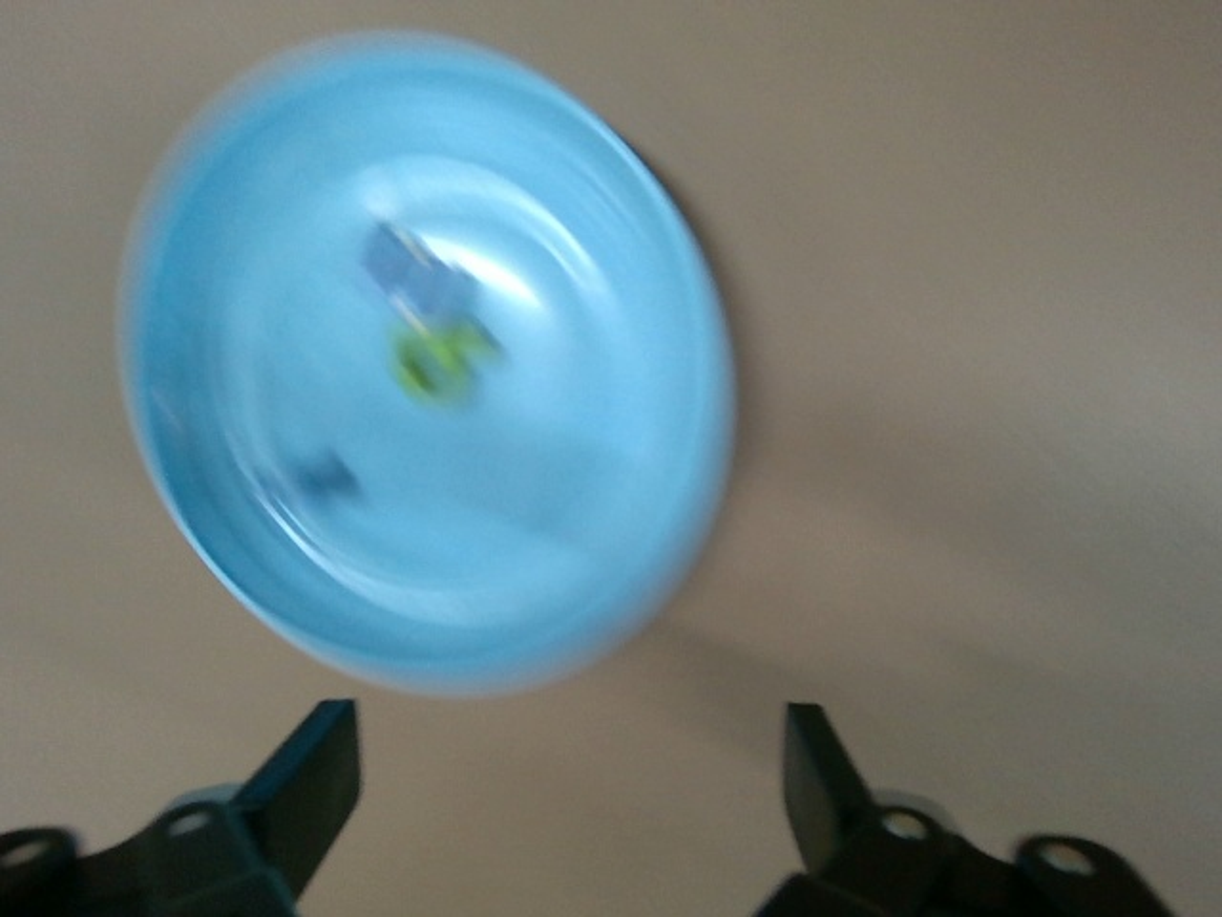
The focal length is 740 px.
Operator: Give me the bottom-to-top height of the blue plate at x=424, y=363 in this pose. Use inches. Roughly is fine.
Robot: 1 in.
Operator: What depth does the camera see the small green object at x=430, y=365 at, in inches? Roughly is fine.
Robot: 10 in.
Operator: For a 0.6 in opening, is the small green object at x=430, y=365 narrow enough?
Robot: No.
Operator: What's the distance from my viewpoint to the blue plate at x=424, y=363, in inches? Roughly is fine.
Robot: 10 in.
